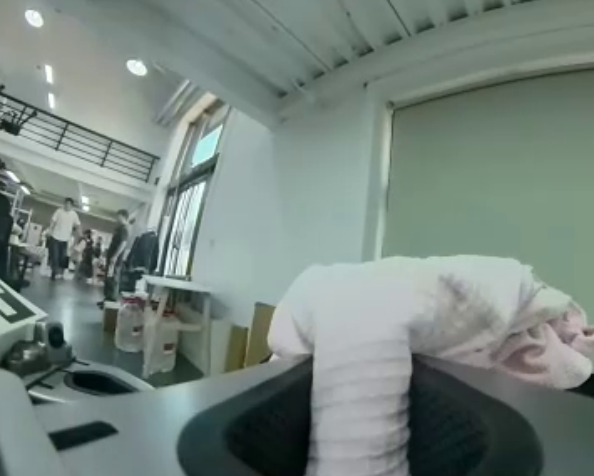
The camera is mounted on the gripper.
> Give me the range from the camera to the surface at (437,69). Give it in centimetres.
128.3 centimetres
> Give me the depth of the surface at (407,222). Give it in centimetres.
144.8 centimetres
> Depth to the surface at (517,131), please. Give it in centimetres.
100.8 centimetres
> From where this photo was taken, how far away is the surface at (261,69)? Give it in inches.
81.1 inches
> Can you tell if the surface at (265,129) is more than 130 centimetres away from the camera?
yes
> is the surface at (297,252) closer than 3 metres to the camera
yes
